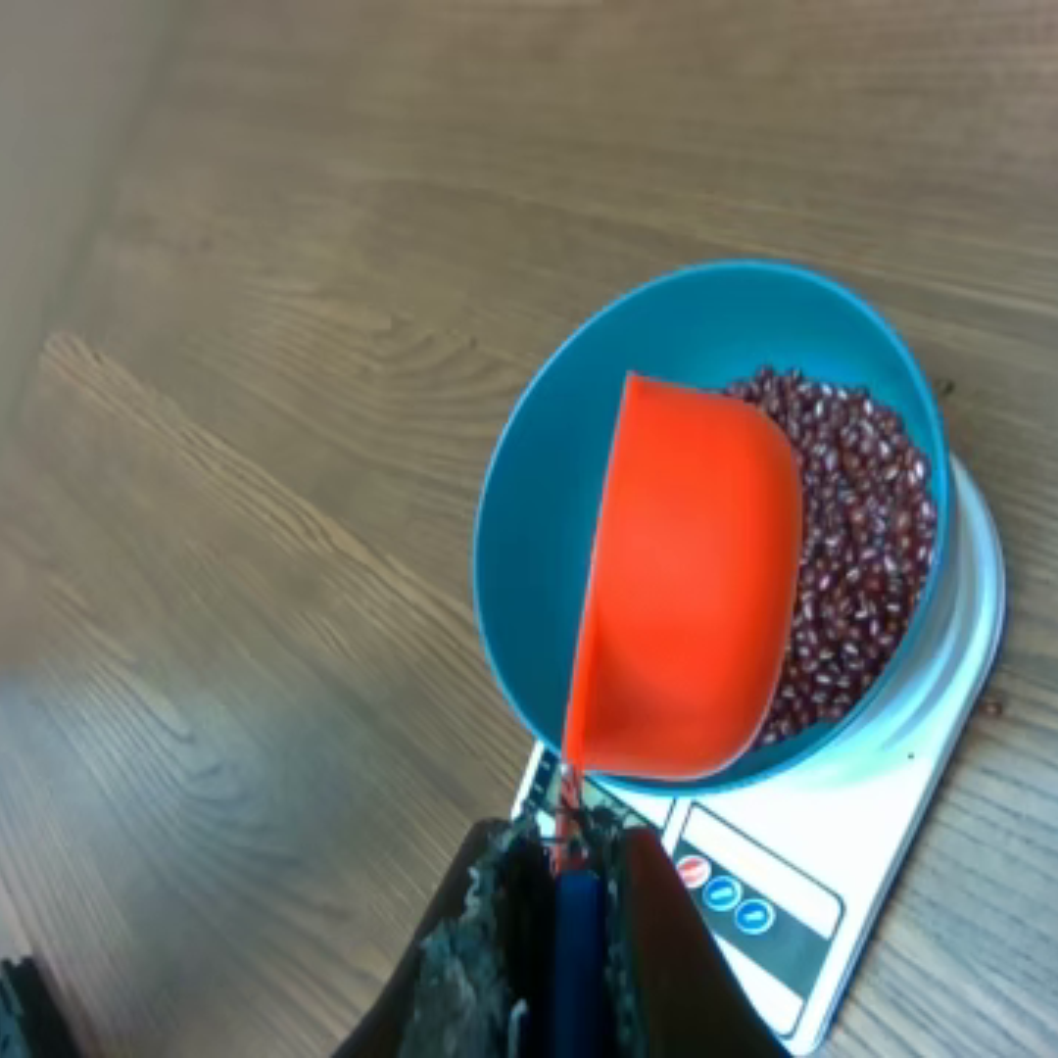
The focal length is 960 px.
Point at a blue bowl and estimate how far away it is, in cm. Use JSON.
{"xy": [730, 318], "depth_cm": 32.5}
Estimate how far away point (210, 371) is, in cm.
67.9
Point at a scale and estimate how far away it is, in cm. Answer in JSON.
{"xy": [789, 877], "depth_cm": 32.8}
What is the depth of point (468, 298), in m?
0.534
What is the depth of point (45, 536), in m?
0.768
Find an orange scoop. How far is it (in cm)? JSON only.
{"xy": [683, 633], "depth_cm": 12.5}
